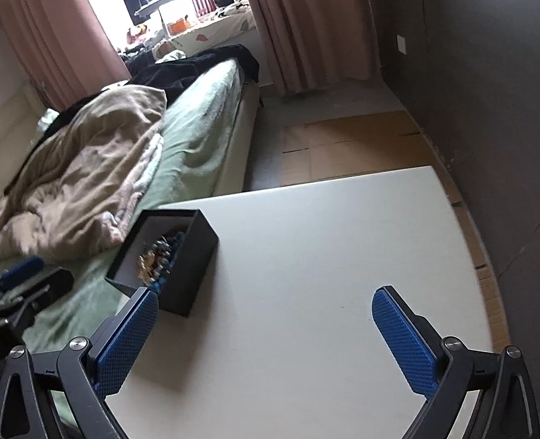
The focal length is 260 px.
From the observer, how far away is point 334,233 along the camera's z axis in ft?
0.947

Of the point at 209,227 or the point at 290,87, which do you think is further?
the point at 290,87

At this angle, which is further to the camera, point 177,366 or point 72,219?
point 72,219

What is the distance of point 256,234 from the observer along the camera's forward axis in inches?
12.66

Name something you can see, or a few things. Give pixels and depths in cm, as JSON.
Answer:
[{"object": "box", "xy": [193, 265], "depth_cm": 28.2}, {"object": "table", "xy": [322, 255], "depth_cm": 27.5}]

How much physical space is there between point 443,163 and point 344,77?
0.902 meters

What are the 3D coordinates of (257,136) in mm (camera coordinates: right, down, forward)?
(-67, -448, 1337)

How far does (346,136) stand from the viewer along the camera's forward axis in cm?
112.0

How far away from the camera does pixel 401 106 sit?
1170 mm

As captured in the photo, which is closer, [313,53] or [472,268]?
[472,268]

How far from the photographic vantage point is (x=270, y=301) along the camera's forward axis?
259mm

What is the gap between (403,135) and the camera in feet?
3.340

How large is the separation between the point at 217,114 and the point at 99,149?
39.3 cm

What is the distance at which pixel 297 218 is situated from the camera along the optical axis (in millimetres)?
318

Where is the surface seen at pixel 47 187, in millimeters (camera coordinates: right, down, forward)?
(-704, -100, 576)

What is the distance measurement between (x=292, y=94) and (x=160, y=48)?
3.209 ft

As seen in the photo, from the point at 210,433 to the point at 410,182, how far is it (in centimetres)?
36.6

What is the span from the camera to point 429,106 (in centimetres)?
85.2
